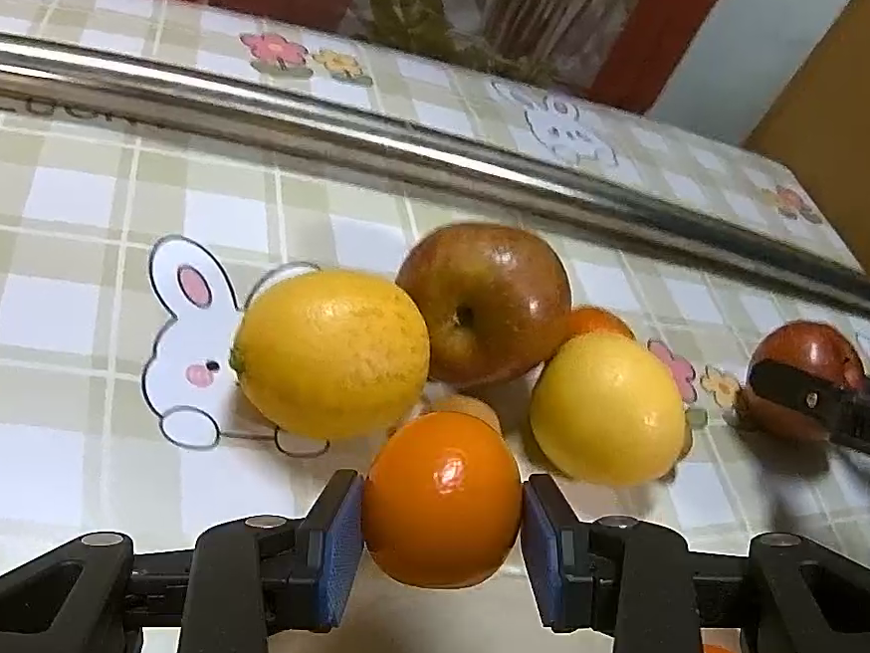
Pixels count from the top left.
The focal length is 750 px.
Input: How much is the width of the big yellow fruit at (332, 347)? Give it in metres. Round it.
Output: A gripper closing on the big yellow fruit at (332, 347) needs an opening of about 0.06 metres.
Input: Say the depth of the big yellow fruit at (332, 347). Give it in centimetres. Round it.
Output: Along the camera's viewing axis, the big yellow fruit at (332, 347) is 21 centimetres out.
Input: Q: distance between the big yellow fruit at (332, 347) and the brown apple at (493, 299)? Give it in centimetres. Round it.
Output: The distance of the big yellow fruit at (332, 347) from the brown apple at (493, 299) is about 7 centimetres.
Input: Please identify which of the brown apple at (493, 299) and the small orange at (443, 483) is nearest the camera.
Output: Measured from the camera, the closer of the brown apple at (493, 299) and the small orange at (443, 483) is the small orange.
